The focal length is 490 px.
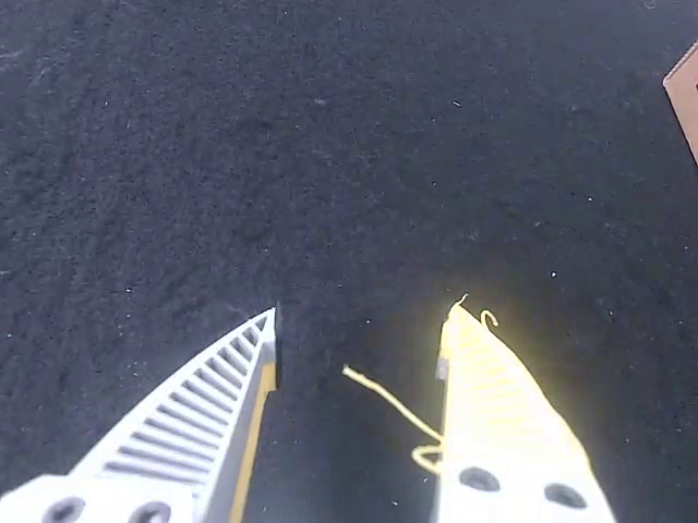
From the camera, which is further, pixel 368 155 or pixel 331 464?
pixel 368 155

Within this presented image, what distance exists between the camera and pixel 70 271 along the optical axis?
187mm

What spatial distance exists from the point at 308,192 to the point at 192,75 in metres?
0.087

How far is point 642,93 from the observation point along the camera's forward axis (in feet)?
0.852

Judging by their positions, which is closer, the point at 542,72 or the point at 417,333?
the point at 417,333

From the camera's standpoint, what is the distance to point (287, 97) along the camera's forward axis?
239 mm

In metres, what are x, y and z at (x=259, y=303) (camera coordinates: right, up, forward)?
(-0.029, -0.018, 0.187)

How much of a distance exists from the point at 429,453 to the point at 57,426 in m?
0.123

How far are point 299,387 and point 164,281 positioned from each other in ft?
0.213

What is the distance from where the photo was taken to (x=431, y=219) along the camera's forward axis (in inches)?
8.37

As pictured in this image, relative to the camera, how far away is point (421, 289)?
0.650 ft

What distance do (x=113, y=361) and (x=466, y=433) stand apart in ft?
0.426

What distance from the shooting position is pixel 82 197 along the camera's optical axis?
0.203 metres

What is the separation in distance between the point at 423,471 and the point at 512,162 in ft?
0.467

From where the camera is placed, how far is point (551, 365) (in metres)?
0.188

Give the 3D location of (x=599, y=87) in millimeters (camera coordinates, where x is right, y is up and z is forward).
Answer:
(137, 87, 258)

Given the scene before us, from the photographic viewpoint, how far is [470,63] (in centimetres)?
26.3

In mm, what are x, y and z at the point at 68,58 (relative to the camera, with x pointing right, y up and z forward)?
(-127, 94, 237)

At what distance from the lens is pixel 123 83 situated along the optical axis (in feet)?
0.766

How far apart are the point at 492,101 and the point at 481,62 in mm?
28

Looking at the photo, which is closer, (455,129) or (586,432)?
(586,432)
